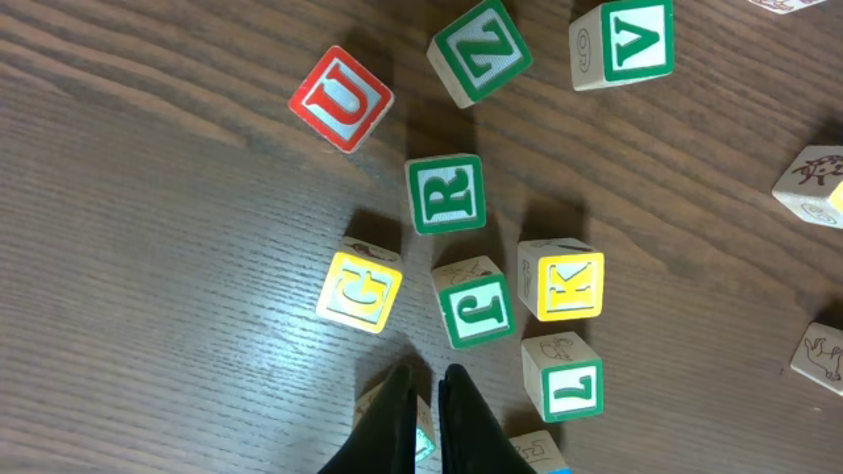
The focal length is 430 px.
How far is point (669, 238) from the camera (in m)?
0.221
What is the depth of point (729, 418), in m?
0.249
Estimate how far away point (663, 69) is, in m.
0.172
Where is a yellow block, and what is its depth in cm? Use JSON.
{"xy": [569, 271], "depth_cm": 18.7}
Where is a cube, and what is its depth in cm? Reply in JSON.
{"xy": [563, 366], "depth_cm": 19.8}
